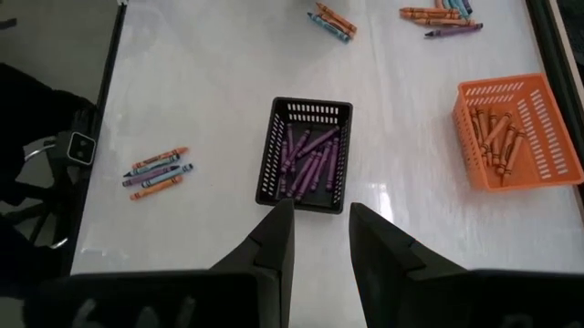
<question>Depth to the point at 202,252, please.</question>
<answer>419 mm.</answer>
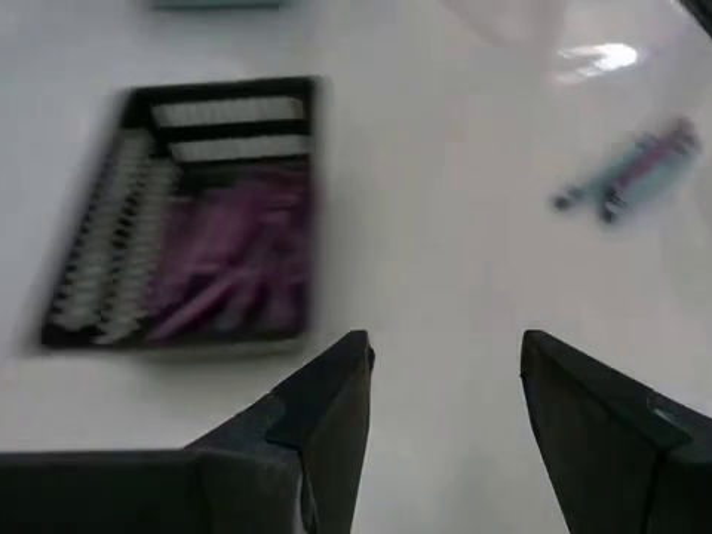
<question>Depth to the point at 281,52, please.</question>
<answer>367 mm.</answer>
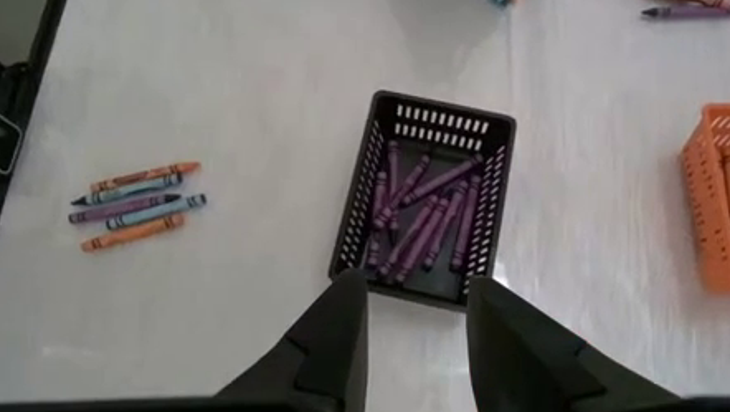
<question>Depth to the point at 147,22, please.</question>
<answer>510 mm.</answer>
